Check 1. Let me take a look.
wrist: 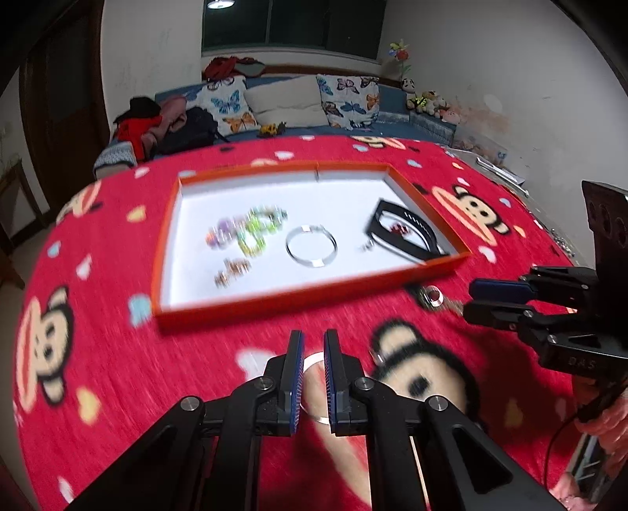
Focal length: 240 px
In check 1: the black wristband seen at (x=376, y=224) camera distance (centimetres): 24.0
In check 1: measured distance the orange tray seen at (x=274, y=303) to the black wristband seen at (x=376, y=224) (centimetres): 13.6
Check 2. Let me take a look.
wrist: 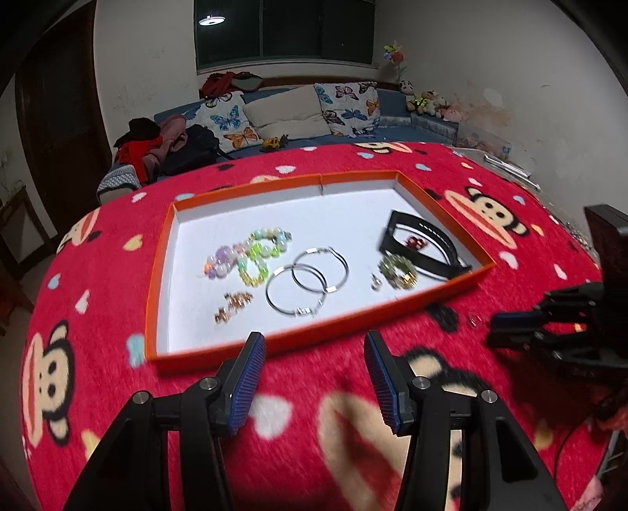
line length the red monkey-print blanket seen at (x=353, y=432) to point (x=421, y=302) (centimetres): 10.7
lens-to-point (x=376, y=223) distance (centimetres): 25.9
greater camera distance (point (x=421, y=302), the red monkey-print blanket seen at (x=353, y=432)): point (x=421, y=302)
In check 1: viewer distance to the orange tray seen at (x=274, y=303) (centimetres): 17.0
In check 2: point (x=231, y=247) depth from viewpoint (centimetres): 21.8
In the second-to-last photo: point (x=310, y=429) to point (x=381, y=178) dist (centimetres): 33.8
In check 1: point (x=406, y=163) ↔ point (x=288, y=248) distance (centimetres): 34.0
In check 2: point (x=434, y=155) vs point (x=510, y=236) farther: point (x=434, y=155)
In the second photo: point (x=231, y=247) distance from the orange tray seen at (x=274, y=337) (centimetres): 11.6
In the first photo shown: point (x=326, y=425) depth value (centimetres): 13.4
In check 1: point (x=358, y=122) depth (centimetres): 162.7
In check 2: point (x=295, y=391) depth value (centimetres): 14.1
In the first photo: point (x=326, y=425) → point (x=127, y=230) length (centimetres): 29.7
